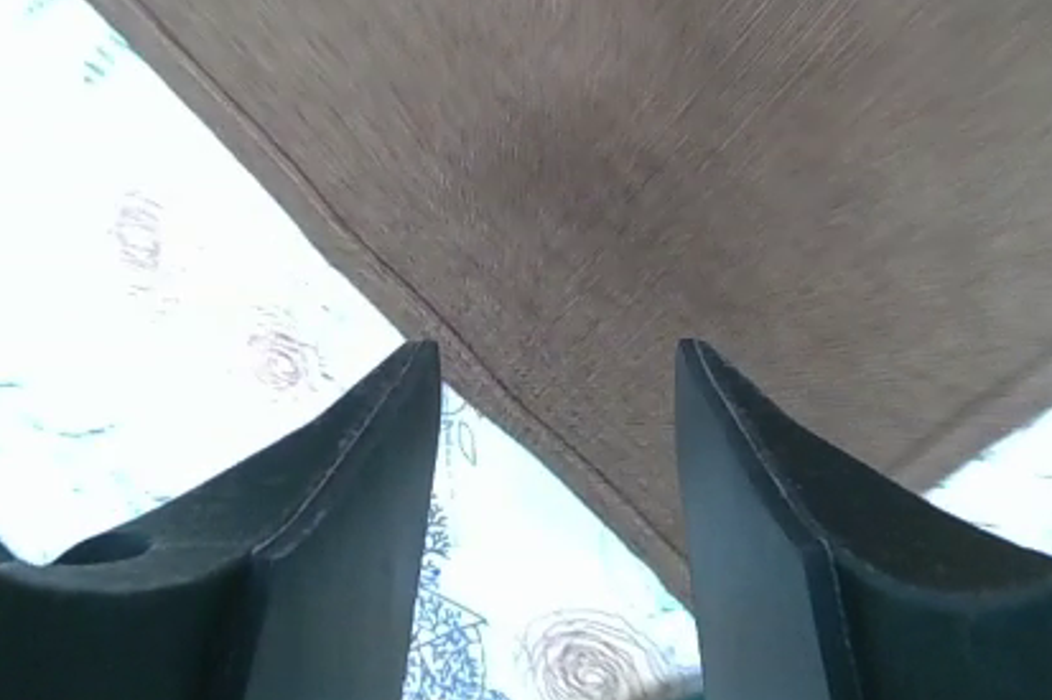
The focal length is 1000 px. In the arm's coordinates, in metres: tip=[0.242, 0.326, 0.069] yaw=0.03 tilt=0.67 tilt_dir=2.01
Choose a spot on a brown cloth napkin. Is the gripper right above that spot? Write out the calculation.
Brown cloth napkin: pixel (859, 1)
Going straight down, the gripper lands at: (640, 264)
Error right in the picture ~ 0.038 m
Error up in the picture ~ 0.052 m
Picture right, in the arm's axes = (cos(yaw), sin(yaw)) = (cos(0.03), sin(0.03)) = (1.000, 0.030)
Picture up, in the arm's axes = (-sin(yaw), cos(yaw)) = (-0.030, 1.000)
Move = error right * picture right + error up * picture up = 0.038 * (1.000, 0.030) + 0.052 * (-0.030, 1.000) = (0.036, 0.053) m
Goal = tip + move = (0.242, 0.326) + (0.036, 0.053) = (0.278, 0.379) m
Distance to move = sqrt(0.036**2 + 0.053**2) = 0.064 m
Lined up (within 0.02 m)? 0.064 >= 0.02, so no
